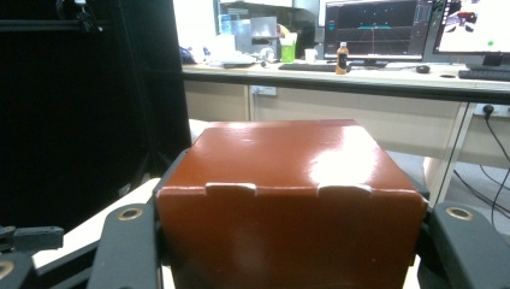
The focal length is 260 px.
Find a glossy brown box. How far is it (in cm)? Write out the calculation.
Pixel: (291, 205)
Edges: (158, 204), (425, 204)
Apparent size = 425 − 158 = 267 px
Physical size ≈ 6.8 cm
Depth = focal length × physical size ÷ apparent size = 260 × 6.8 ÷ 267 = 6.6 cm
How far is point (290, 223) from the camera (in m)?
0.069
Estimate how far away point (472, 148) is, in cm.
127.2
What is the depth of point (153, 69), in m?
1.354
